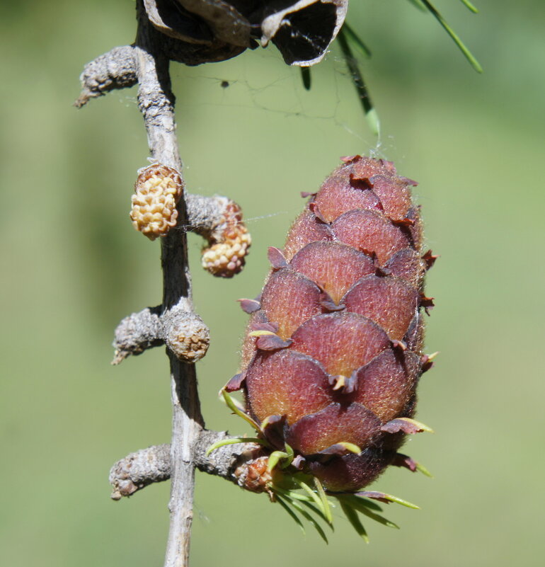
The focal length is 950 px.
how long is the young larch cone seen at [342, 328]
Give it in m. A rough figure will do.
0.03
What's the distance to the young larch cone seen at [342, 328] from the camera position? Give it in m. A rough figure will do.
0.08
